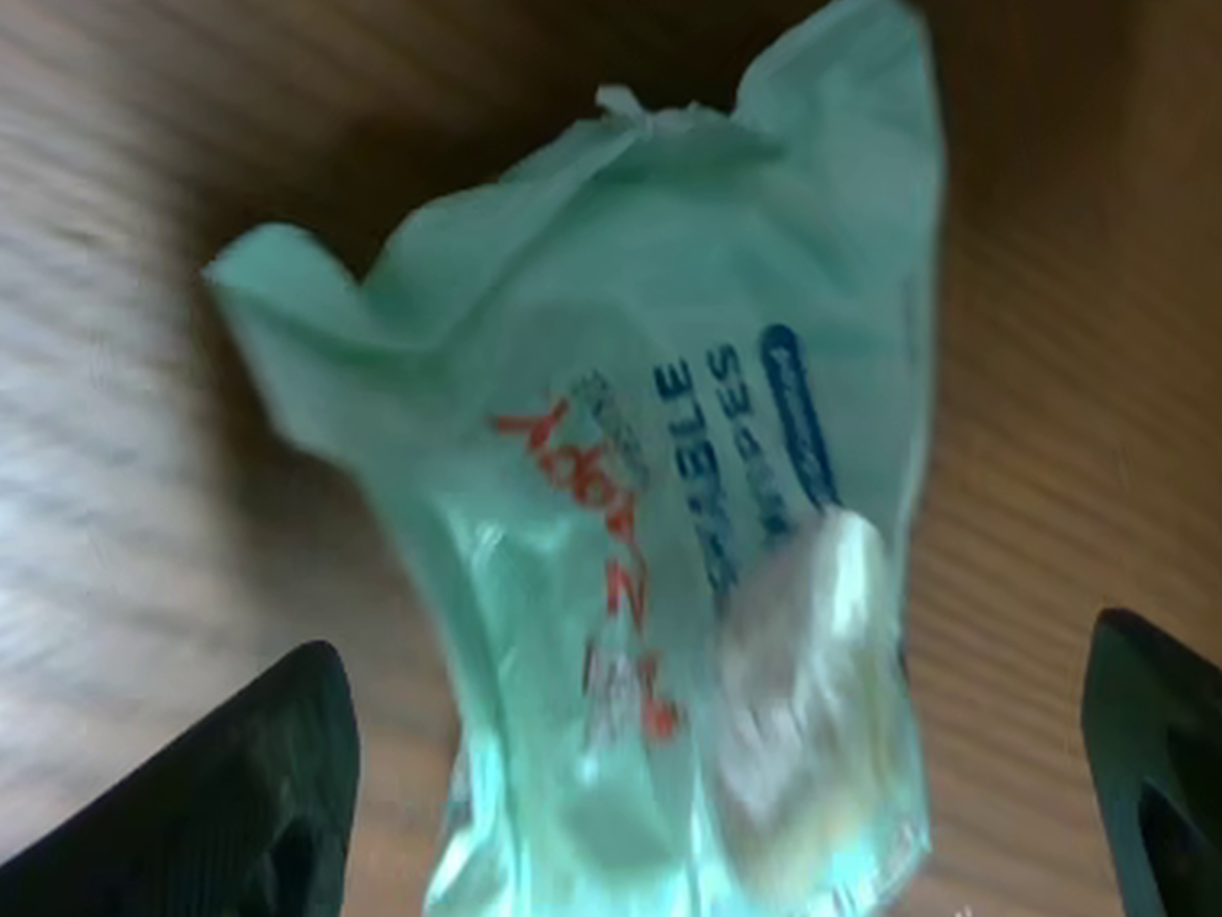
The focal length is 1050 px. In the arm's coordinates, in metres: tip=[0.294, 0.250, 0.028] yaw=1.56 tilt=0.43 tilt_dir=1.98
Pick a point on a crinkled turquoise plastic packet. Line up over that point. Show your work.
Crinkled turquoise plastic packet: at (609, 384)
Spot straight below the gripper: (662, 684)
Gap right in the image: about -0.002 m
Gap up in the image: about 0.029 m
Image right, in the arm's axes = (cos(yaw), sin(yaw)) = (cos(1.56), sin(1.56)) = (0.011, 1.000)
Image up, in the arm's axes = (-sin(yaw), cos(yaw)) = (-1.000, 0.011)
Move = gap right * image right + gap up * image up = -0.002 * (0.011, 1.000) + 0.029 * (-1.000, 0.011) = (-0.029, -0.002) m
New position = tip + move = (0.294, 0.250) + (-0.029, -0.002) = (0.265, 0.248) m
Length of the move = sqrt((-0.029)^2 + (-0.002)^2) = 0.029 m
Already lined up (within 0.02 m)? 0.029 >= 0.02, so no
